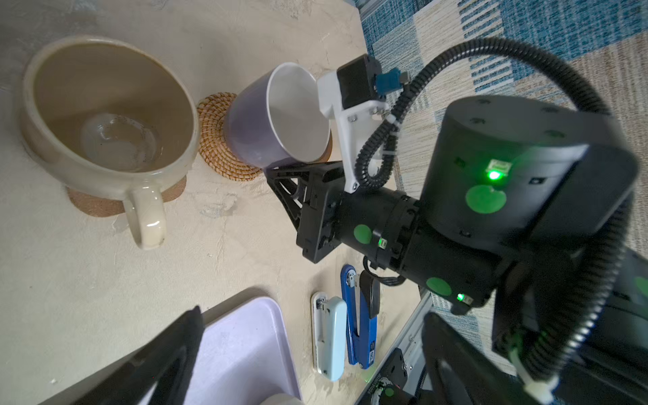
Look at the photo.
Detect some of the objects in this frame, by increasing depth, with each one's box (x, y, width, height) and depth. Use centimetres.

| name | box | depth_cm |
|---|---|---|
| brown cork coaster | [66, 176, 120, 41] | 19.5 |
| beige ceramic mug | [19, 36, 180, 213] | 20.7 |
| lavender tray | [185, 297, 116, 108] | 26.8 |
| woven wicker coaster | [197, 92, 65, 89] | 27.5 |
| blue stapler | [341, 265, 39, 104] | 37.4 |

